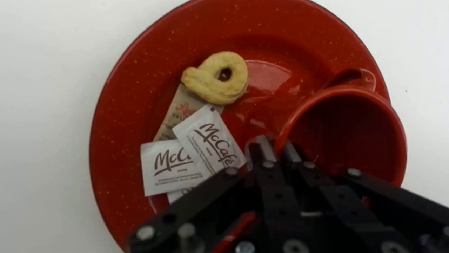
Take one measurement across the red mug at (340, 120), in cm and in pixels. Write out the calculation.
Real size: about 10.8 cm
Edge pixels: (258, 106), (403, 131)
Size in pixels = sqrt((403 - 258)^2 + (131 - 106)^2) = 147 px
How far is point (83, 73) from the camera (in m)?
0.201
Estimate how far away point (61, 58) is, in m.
0.196
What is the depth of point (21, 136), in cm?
19.7
